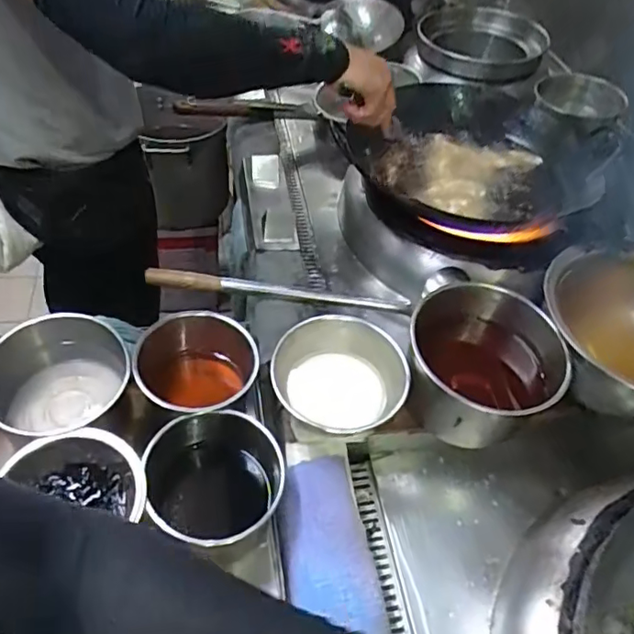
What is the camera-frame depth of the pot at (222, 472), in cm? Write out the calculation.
Edges: (145, 479), (284, 479)
Actual size across the view ≈ 16.9 cm
Size in pixels = 284 − 145 = 139 px
Focal length ≈ 570 px
Depth = focal length × actual size / size in pixels = 570 × 16.9 / 139 = 69.3 cm
